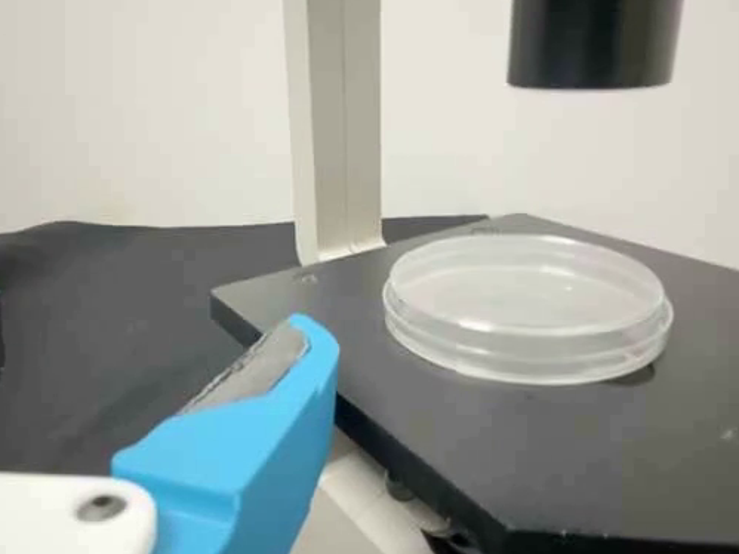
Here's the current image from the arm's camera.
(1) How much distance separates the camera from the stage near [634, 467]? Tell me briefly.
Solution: About 15.4 centimeters from the camera.
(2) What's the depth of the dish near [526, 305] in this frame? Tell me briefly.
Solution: Maybe 21.7 centimeters.
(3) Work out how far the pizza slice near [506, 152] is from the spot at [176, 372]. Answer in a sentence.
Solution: I can't spot any pizza slice.
